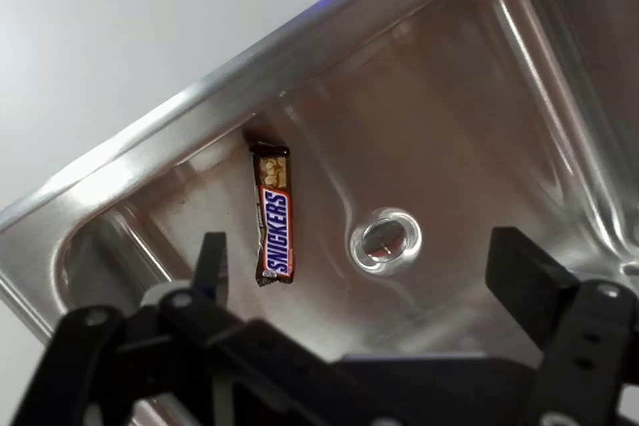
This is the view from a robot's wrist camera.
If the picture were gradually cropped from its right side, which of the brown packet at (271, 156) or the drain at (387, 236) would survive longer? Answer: The brown packet
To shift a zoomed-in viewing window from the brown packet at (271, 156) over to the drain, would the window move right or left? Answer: Right
